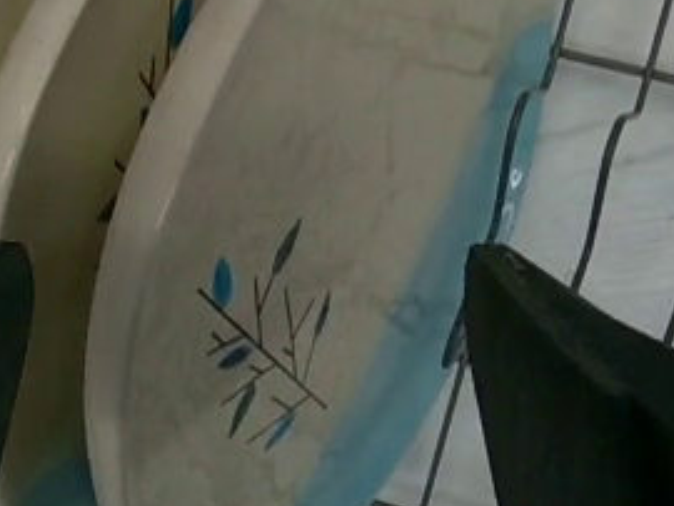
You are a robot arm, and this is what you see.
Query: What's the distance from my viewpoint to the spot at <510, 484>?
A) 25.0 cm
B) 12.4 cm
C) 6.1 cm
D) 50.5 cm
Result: B)
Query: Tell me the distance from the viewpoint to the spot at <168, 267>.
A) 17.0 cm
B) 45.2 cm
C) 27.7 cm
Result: A)
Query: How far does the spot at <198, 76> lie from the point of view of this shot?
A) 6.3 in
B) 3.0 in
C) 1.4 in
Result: A)
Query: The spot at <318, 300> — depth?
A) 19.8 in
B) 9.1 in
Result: B)
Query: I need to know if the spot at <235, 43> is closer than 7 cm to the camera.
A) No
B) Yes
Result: A)
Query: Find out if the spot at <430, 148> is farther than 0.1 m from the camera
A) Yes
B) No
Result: A)
